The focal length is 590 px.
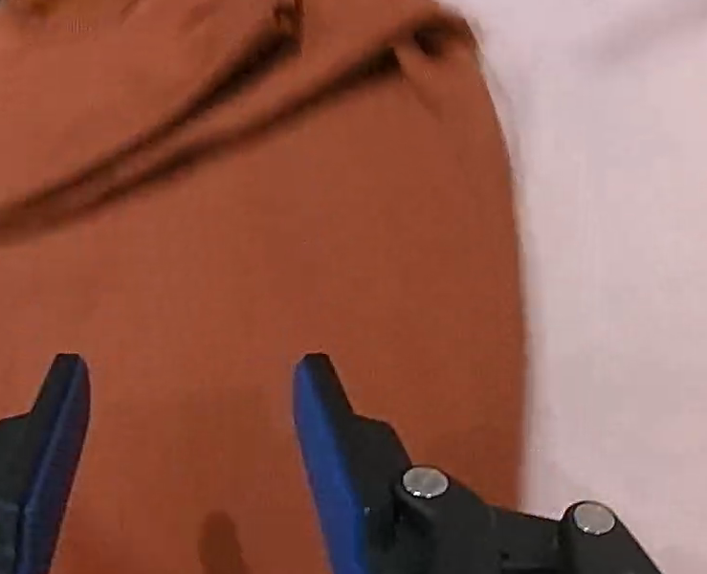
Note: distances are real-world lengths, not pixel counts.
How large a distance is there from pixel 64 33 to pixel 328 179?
295mm

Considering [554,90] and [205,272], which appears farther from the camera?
[205,272]

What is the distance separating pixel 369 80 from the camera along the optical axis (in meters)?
0.210

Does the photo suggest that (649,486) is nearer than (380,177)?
Yes

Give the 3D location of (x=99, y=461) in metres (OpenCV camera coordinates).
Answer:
(-0.092, 0.069, 0.201)

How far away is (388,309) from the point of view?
0.561 ft

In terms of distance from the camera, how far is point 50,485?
0.078 metres

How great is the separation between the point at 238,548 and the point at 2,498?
10.9cm

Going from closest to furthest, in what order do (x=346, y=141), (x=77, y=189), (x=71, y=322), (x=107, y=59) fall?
(x=346, y=141) < (x=71, y=322) < (x=77, y=189) < (x=107, y=59)

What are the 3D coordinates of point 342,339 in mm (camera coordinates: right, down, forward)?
(-3, 15, 176)

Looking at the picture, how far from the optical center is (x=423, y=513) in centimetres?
8.0

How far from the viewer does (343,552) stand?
8.1cm

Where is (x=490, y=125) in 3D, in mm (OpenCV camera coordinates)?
(44, -47, 173)

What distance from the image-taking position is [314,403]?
0.353 ft

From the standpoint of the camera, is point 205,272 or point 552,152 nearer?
point 552,152

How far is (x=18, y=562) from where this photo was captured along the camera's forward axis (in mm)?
62

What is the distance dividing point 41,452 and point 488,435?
10.5cm

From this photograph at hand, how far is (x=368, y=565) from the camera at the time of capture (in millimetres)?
75

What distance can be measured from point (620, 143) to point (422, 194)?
0.065 metres

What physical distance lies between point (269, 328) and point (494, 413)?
0.268 feet

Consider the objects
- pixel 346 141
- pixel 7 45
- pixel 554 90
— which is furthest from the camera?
pixel 7 45

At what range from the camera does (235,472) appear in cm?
17.7

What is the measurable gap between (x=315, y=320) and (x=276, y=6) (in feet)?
0.497
